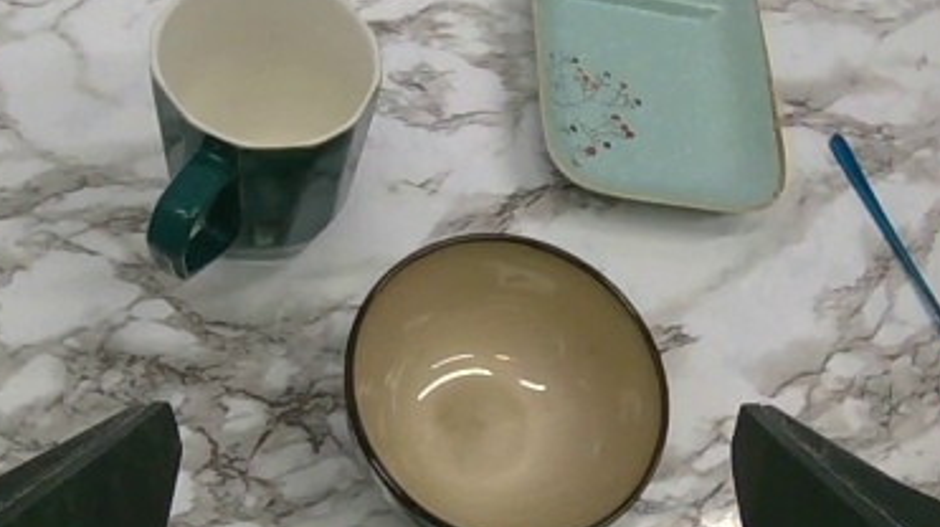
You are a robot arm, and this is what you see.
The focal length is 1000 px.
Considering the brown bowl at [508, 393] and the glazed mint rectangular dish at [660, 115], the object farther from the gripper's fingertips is the glazed mint rectangular dish.
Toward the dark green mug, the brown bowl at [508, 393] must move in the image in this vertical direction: up.
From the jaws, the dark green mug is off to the left as seen in the photo.
